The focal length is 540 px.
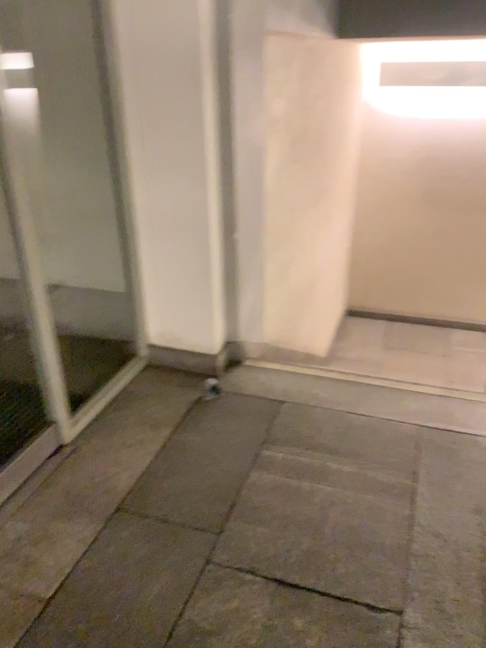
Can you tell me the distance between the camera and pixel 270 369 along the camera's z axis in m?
2.56

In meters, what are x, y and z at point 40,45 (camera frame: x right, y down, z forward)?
(-0.88, -1.18, 2.36)

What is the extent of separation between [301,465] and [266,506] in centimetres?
24

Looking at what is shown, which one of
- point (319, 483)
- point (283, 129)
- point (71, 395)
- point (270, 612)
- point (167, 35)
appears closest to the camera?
point (270, 612)

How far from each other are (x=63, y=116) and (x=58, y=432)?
1366 millimetres

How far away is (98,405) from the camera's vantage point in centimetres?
227

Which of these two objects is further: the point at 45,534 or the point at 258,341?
the point at 258,341

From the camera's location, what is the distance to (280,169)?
8.65 feet

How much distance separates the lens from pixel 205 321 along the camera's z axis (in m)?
2.52

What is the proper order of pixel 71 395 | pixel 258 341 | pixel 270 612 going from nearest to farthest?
pixel 270 612, pixel 71 395, pixel 258 341

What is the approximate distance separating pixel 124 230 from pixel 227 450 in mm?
1154

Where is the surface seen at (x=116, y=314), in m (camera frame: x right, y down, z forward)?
(-0.64, -0.02, 2.78)

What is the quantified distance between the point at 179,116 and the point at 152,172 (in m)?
0.25

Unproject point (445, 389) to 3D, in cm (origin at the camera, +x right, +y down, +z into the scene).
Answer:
(89, 32, 237)

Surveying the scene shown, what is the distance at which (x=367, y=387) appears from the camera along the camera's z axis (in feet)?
7.88

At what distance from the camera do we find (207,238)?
7.67 ft

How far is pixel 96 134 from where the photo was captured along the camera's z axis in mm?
2418

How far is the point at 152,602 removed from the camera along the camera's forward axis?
1473 millimetres

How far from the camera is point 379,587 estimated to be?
1500 mm

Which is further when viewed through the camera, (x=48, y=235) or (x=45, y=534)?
(x=48, y=235)

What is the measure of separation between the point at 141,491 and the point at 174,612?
487mm

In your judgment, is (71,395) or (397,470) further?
(71,395)

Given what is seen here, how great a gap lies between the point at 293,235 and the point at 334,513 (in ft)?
5.04
